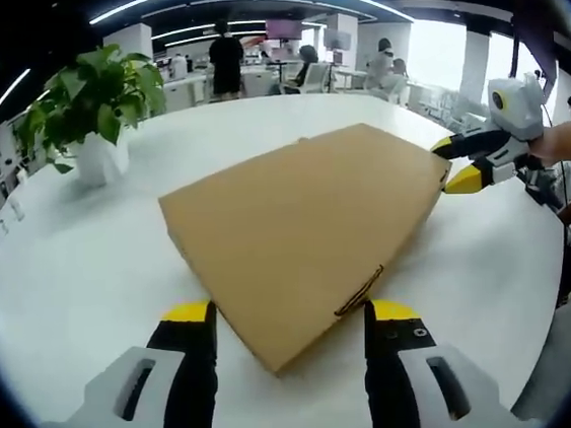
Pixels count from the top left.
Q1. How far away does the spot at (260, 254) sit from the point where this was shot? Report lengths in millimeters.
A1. The spot at (260, 254) sits about 114 mm away.

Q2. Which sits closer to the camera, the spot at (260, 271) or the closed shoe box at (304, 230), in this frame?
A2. The spot at (260, 271), it seems.

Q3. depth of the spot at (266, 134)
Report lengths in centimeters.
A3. 49.4 cm from the camera.

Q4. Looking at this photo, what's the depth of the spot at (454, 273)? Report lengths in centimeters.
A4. I'd estimate 19.2 cm.

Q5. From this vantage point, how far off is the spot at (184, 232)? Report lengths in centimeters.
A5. 12.8 cm.

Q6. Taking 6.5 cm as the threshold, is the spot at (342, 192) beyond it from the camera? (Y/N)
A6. Y

